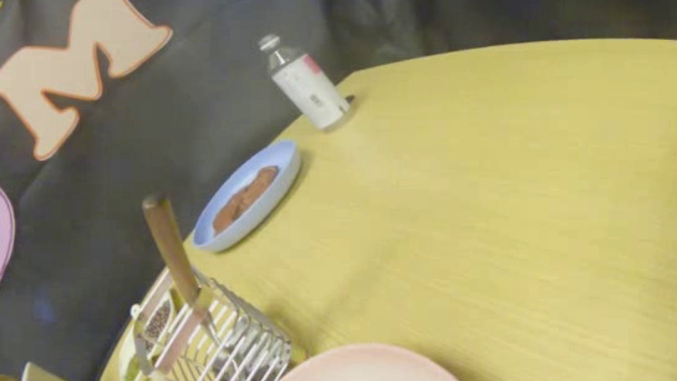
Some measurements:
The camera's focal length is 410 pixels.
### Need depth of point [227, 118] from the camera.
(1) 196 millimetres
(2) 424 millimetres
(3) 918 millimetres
(3)

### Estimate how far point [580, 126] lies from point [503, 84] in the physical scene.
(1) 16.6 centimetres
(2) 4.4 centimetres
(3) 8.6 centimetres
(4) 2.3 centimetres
(1)

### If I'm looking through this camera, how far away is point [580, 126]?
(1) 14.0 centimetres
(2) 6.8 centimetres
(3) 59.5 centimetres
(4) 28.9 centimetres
(4)

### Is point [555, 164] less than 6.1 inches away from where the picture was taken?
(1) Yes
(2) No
(2)

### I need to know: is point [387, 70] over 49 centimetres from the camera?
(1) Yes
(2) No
(1)

